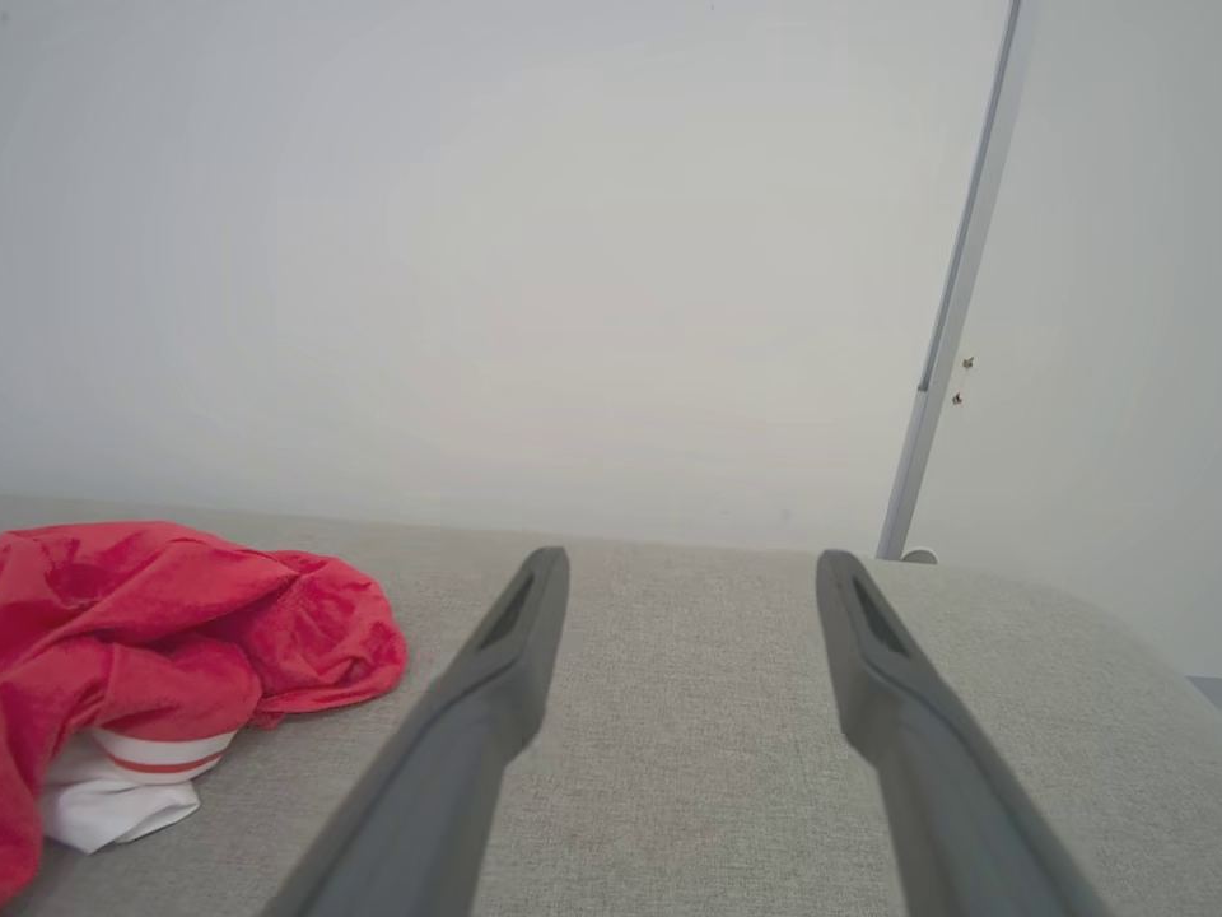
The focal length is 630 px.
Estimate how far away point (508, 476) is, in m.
0.63
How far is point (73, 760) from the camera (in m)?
0.22
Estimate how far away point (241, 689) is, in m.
0.25
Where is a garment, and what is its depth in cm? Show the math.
Pixel: (111, 637)
Opposite edges: (4, 533), (143, 784)
Size in the image = √((143 - 4)² + (784 - 533)²) = 287 px
True size ≈ 10.8 cm
Depth = focal length × true size / size in the image = 630 × 10.8 / 287 = 23.7 cm
